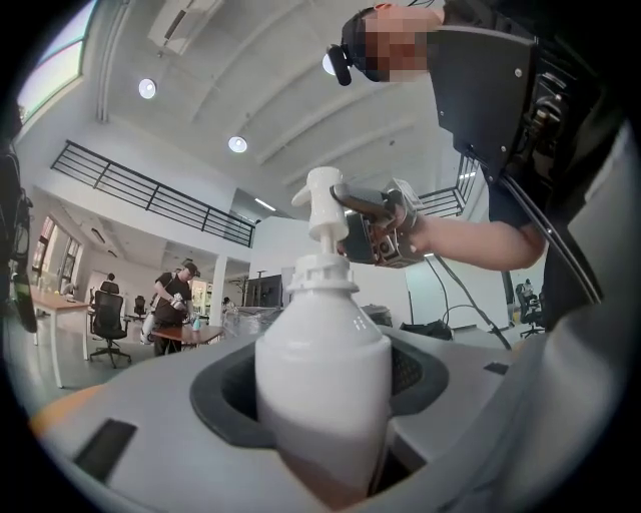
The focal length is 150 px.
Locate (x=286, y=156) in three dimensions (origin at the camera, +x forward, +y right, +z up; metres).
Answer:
(5.475, -1.327, 3.952)

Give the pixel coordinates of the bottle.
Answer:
[323,371]

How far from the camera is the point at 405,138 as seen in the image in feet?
13.93

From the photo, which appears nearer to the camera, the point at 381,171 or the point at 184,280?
the point at 184,280

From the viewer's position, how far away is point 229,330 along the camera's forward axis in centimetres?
137.9

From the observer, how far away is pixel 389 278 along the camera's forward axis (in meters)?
2.40

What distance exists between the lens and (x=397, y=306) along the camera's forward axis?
86.27 inches

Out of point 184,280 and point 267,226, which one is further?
point 267,226

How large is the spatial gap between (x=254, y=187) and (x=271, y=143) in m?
1.91

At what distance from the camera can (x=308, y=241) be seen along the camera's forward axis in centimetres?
363.7

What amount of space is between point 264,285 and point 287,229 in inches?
66.18

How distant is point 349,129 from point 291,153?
238.0 cm

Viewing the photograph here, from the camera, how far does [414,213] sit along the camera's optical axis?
19.9 cm

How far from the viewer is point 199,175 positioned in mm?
3977

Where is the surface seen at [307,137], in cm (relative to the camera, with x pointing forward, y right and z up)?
(473.2, -42.1, 425.1)

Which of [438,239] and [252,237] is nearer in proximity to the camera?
[438,239]

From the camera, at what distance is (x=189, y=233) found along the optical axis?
3476 mm

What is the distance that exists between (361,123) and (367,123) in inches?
8.22
